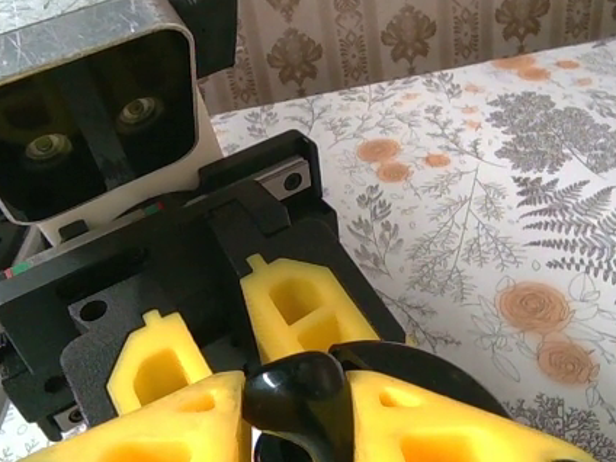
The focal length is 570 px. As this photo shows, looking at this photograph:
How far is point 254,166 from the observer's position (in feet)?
0.53

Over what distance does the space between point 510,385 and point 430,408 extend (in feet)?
0.82

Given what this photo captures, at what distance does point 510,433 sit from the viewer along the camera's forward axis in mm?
72

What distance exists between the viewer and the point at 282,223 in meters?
0.14

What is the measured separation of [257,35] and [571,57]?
350mm

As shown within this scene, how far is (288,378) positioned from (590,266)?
329mm

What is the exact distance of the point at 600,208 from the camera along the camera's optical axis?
401 millimetres

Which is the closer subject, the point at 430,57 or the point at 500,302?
the point at 500,302

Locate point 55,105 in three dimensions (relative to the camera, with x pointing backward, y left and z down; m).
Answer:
(-0.092, 0.042, -0.021)

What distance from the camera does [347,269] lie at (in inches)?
5.29

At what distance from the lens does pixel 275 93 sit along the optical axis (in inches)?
27.70

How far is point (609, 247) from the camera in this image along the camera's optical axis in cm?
37.1

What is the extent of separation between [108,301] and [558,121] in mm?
473

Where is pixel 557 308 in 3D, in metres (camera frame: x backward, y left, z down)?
(-0.338, -0.145, 0.045)

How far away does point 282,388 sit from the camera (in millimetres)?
82

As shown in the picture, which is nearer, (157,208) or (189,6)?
(189,6)

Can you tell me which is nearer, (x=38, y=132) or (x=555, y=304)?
(x=38, y=132)

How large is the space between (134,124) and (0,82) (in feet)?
0.10

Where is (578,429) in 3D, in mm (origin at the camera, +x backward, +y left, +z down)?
(-280, -129, 94)

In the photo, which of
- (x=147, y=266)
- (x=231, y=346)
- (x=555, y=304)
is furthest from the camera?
(x=555, y=304)

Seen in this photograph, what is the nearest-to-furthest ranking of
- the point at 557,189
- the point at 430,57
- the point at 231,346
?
the point at 231,346 < the point at 557,189 < the point at 430,57

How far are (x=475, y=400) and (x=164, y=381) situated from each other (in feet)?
0.21

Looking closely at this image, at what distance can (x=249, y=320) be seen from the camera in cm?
14.5
